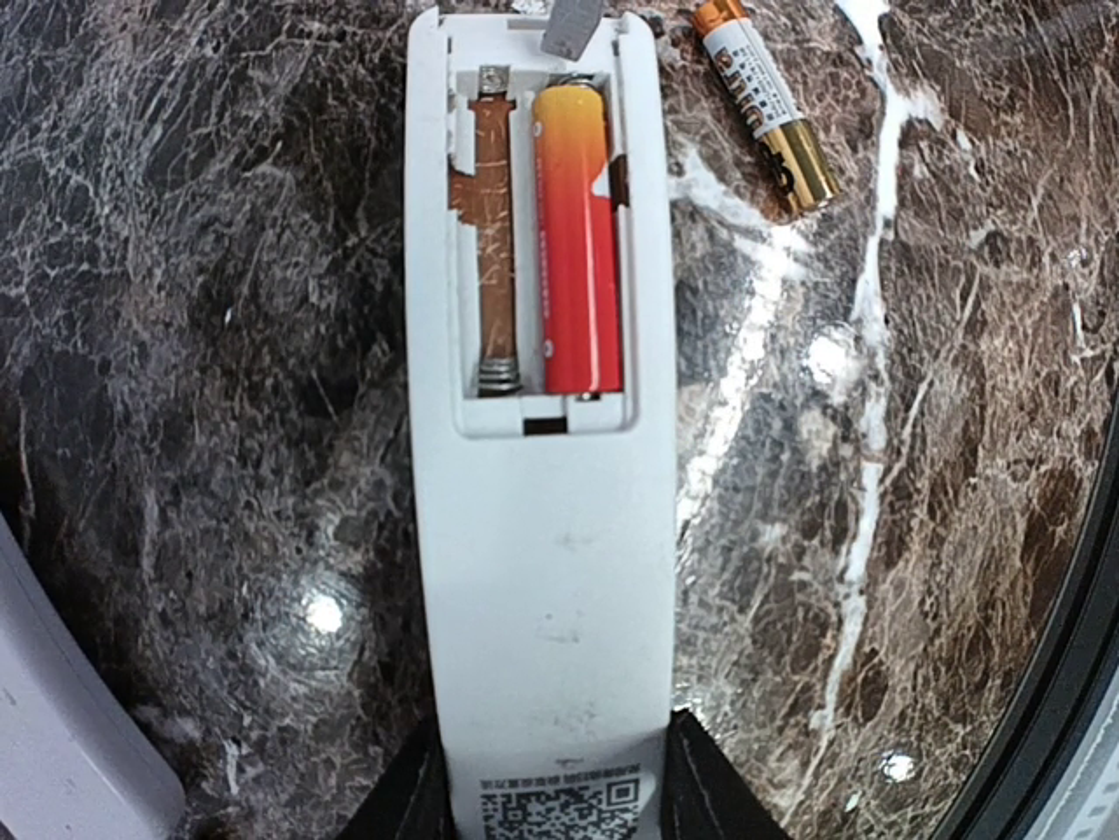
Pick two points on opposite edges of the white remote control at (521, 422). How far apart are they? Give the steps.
Physical size: about 3.4 cm
Edge pixels: (410, 425), (674, 418)
Apparent size = sqrt((674 - 410)^2 + (425 - 418)^2) = 264 px
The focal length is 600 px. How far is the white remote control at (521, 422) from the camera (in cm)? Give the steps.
Depth = focal length * physical size / apparent size = 600 * 3.4 / 264 = 7.7 cm
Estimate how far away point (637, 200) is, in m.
0.075
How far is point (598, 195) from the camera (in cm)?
7.5
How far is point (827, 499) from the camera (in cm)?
10.4
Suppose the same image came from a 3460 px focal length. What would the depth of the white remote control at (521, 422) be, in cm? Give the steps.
Depth = focal length * physical size / apparent size = 3460 * 3.4 / 264 = 44.6 cm
